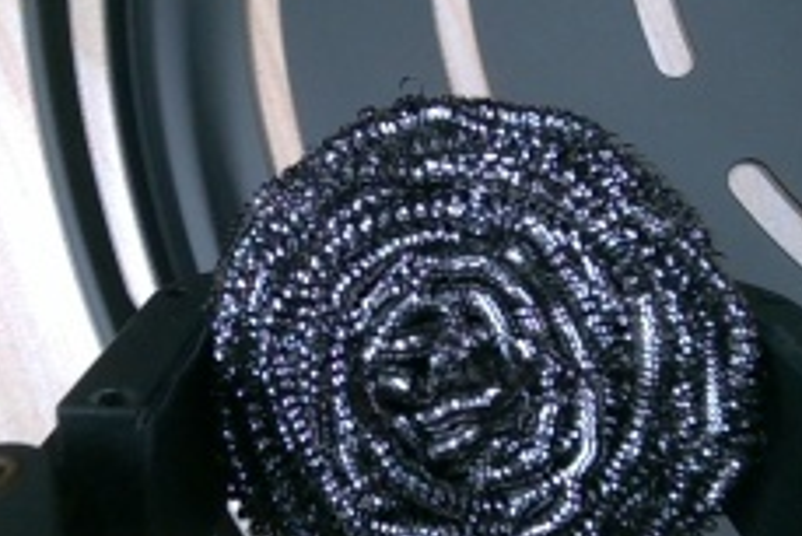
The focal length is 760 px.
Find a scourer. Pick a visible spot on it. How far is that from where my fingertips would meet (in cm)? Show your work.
Where the fingertips would meet: at (447, 324), depth: about 11.2 cm
Scourer: at (488, 345), depth: about 7.0 cm
Ahead = object depth - fingertip depth = 7.0 - 11.2 = -4.2 cm
Right of the fingertips: about 0.0 cm
Down from the fingertips: about -0.1 cm
Total distance = sqrt(ahead^2 + right^2 + down^2) = sqrt((-4.2)^2 + 0.0^2 + (-0.1)^2) = 4.2 cm
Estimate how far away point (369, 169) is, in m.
0.073
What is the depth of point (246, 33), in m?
0.162
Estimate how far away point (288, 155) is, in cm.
15.7
